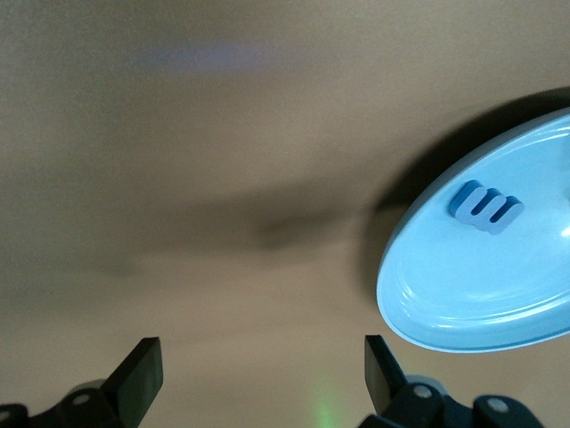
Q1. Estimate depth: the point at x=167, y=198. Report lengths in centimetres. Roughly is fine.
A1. roughly 18 cm

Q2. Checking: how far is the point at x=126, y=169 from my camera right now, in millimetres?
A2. roughly 168 mm

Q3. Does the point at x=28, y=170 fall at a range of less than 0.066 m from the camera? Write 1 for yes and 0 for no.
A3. 0

